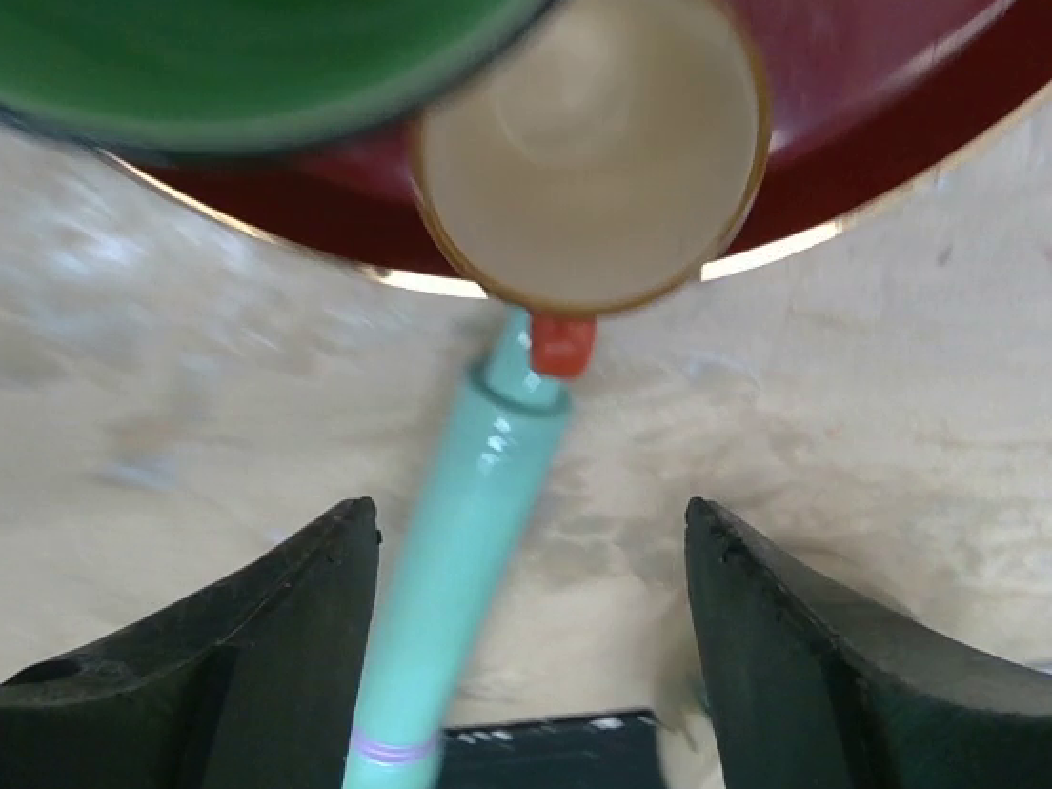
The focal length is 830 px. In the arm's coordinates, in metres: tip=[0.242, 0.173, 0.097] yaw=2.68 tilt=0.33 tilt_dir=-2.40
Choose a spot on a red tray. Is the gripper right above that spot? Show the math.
Red tray: at (917, 39)
Spot straight below the gripper: (494, 377)
Offset right in the image ≈ 0.103 m
Offset up in the image ≈ 0.079 m
Image right, in the arm's axes = (cos(yaw), sin(yaw)) = (cos(2.68), sin(2.68)) = (-0.895, 0.445)
Image up, in the arm's axes = (-sin(yaw), cos(yaw)) = (-0.445, -0.895)
Move = offset right × image right + offset up × image up = 0.103 × (-0.895, 0.445) + 0.079 × (-0.445, -0.895) = (-0.127, -0.025) m
Target = tip + move = (0.242, 0.173) + (-0.127, -0.025) = (0.115, 0.148) m
Length of the move = √((-0.127)² + (-0.025)²) = 0.129 m
Lined up (within 0.02 m)? 0.129 ≥ 0.02, so no
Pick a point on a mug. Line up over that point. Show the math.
Mug: at (586, 159)
Spot straight below the gripper: (494, 377)
Offset right in the image ≈ 0.015 m
Offset up in the image ≈ 0.064 m
Image right, in the arm's axes = (cos(yaw), sin(yaw)) = (cos(2.68), sin(2.68)) = (-0.895, 0.445)
Image up, in the arm's axes = (-sin(yaw), cos(yaw)) = (-0.445, -0.895)
Move = offset right × image right + offset up × image up = 0.015 × (-0.895, 0.445) + 0.064 × (-0.445, -0.895) = (-0.042, -0.051) m
Target = tip + move = (0.242, 0.173) + (-0.042, -0.051) = (0.200, 0.122) m
Length of the move = √((-0.042)² + (-0.051)²) = 0.066 m
Already lined up (within 0.02 m)? 0.066 ≥ 0.02, so no
